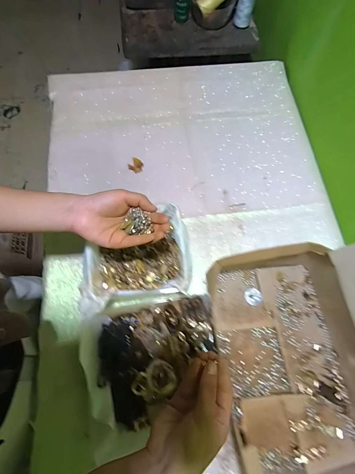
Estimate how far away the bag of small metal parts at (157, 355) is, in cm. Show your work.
Opposite edges: (149, 306), (148, 426)
Actual size ~ 18.7 cm
Size in pixels = sqrt((149 - 148)**2 + (426 - 306)**2) = 120 px
Focal length ~ 250 px
Distance = focal length * actual size / size in pixels = 250 * 18.7 / 120 = 39.0 cm
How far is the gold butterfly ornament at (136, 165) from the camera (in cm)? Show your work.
Opposite edges: (128, 164), (141, 171)
Actual size ~ 3.4 cm
Size in pixels = sqrt((141 - 128)**2 + (171 - 164)**2) = 15 px
Distance = focal length * actual size / size in pixels = 250 * 3.4 / 15 = 56.7 cm
